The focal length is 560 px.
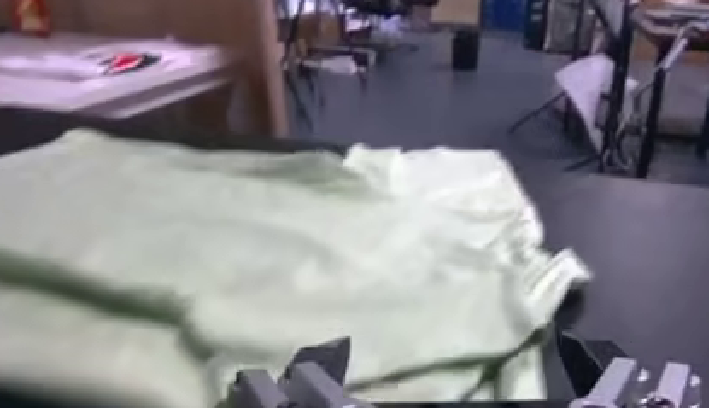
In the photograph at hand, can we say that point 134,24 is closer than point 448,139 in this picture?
Yes

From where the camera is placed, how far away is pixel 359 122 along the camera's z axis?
3627 millimetres

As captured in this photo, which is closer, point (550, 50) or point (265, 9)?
point (265, 9)

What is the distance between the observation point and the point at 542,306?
32.2cm

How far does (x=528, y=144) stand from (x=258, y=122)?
7.249 ft

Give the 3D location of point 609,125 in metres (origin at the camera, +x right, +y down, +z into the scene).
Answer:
(1.010, -0.314, 2.129)

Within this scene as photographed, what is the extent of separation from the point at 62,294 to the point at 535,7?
678.7 centimetres

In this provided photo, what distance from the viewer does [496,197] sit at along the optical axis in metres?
0.49

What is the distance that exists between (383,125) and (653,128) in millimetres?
1825

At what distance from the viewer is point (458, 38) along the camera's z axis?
5.20m

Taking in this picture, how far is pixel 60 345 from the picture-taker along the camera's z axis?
0.31 m

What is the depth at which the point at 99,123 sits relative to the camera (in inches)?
29.08

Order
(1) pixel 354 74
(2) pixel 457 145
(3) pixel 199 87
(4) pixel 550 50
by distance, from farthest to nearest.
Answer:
(4) pixel 550 50 → (1) pixel 354 74 → (2) pixel 457 145 → (3) pixel 199 87

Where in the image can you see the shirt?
[188,277]

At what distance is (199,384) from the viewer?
28.5 centimetres

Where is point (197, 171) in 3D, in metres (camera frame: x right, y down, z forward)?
(-0.142, -0.030, 0.542)

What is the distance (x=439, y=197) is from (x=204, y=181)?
8.18 inches

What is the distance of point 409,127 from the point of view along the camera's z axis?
3504 mm
